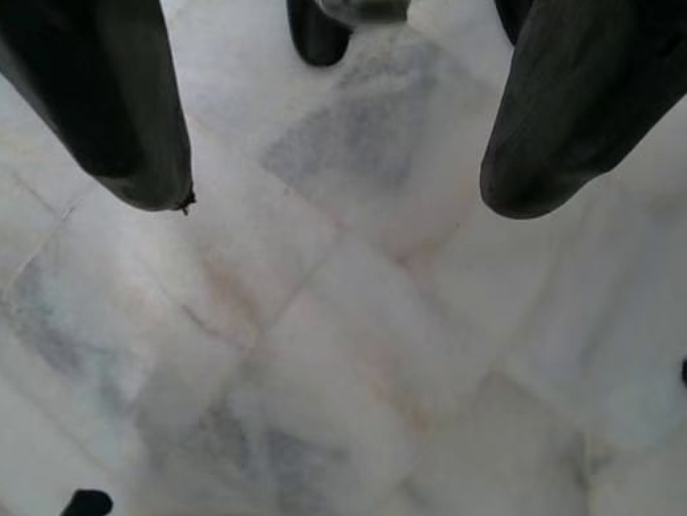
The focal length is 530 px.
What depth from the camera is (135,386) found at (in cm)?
63.9

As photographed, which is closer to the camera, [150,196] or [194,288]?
[150,196]

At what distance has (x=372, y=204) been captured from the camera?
0.646 metres

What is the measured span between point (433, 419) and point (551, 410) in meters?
0.161

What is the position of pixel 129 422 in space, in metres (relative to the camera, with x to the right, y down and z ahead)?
(-0.264, 0.203, 0.645)

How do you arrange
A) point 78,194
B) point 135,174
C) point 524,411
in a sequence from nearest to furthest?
point 135,174 → point 78,194 → point 524,411

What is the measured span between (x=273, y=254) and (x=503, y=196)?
1.808ft

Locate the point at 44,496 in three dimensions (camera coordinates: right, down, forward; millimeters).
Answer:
(-373, 298, 647)

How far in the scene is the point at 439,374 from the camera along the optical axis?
0.682 meters

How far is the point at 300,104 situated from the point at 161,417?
417mm

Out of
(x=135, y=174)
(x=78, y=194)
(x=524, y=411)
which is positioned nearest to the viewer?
(x=135, y=174)

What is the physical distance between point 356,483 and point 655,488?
0.439 m

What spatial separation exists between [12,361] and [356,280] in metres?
0.424

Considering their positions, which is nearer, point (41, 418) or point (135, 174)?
point (135, 174)

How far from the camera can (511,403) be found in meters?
0.700

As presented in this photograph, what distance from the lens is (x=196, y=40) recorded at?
59.4 centimetres

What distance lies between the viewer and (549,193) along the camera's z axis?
9.1 cm

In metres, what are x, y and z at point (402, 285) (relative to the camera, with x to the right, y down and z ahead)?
(0.073, 0.035, 0.663)

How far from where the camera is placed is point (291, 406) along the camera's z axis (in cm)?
66.5

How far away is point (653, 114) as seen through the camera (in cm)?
7.5

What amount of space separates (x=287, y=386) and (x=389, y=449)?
0.158 m

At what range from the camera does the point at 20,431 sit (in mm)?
632

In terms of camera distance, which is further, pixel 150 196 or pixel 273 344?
pixel 273 344
